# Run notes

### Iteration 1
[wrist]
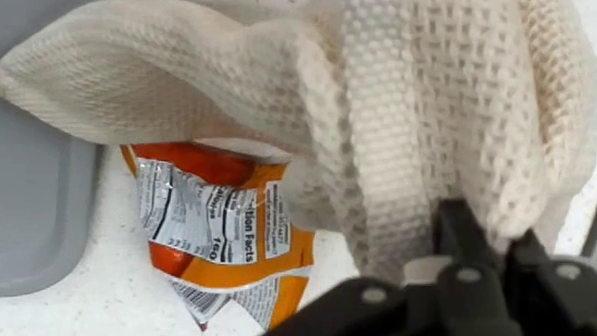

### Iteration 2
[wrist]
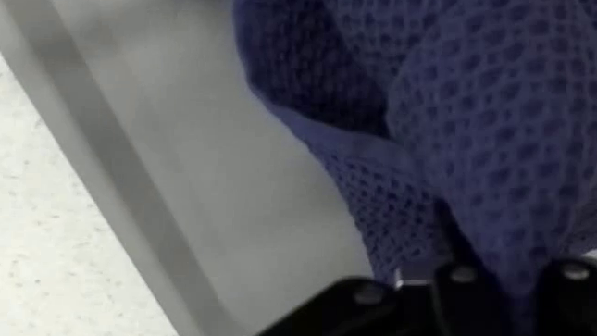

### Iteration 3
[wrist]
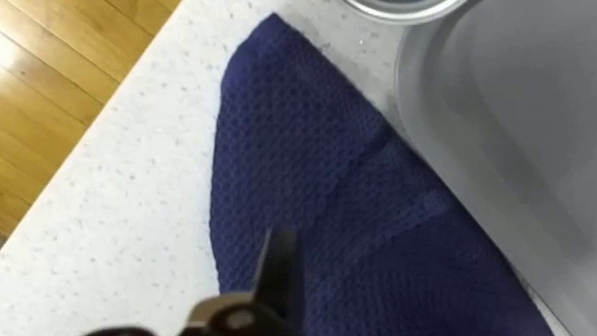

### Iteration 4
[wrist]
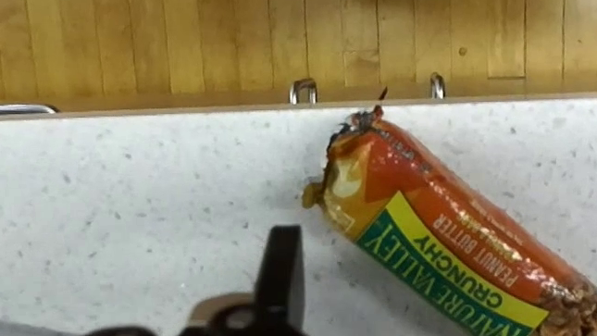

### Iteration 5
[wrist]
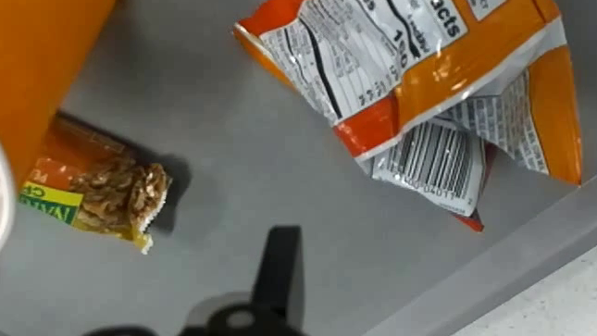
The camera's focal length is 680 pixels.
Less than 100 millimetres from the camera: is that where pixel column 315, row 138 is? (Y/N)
N.
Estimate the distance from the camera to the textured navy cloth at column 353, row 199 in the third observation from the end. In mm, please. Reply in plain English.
Close to 321 millimetres.
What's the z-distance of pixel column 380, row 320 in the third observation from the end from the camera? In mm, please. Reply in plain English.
Close to 313 millimetres.
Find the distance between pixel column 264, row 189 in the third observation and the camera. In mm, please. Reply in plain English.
I'd estimate 321 millimetres.
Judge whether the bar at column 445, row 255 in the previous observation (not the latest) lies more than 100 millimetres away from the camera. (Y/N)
Y.
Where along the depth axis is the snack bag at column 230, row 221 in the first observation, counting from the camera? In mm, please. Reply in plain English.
373 millimetres.
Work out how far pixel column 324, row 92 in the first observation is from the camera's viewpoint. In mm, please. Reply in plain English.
I'd estimate 165 millimetres.
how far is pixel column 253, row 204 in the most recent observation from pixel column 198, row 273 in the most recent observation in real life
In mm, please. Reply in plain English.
My estimate is 59 millimetres.
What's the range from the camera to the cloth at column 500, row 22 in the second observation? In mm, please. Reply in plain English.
Its depth is about 135 millimetres.
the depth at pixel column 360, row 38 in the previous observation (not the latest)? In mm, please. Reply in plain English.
It's roughly 1040 millimetres from the lens.
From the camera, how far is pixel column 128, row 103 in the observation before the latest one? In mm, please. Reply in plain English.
Roughly 1122 millimetres.
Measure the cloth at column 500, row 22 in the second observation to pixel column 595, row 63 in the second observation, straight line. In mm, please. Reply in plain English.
approx 21 millimetres
